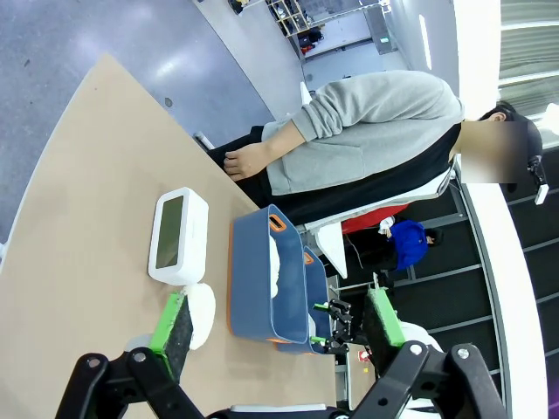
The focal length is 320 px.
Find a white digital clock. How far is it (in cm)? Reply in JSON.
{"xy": [179, 235], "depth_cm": 41.5}
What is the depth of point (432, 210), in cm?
484.7
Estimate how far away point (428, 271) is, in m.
4.557
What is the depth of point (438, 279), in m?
4.429
